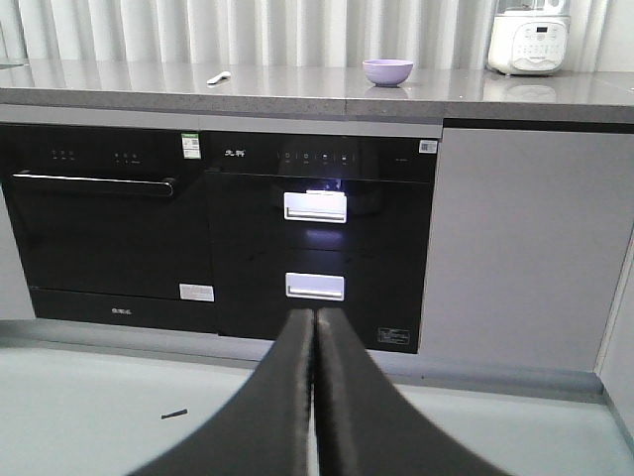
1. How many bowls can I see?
Just one.
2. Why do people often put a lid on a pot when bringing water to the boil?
The lid traps heat, so the water boils sooner.
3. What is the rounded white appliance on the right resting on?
It is resting on the grey countertop.
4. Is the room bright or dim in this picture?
The room looks bright and evenly lit.
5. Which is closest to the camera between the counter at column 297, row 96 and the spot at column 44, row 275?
The counter at column 297, row 96
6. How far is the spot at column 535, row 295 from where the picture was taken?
128 centimeters
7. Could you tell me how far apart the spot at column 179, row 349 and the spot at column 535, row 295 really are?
105 centimeters
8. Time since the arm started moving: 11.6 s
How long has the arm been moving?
11.6 seconds
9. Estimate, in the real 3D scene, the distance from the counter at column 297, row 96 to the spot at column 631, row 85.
89 centimeters
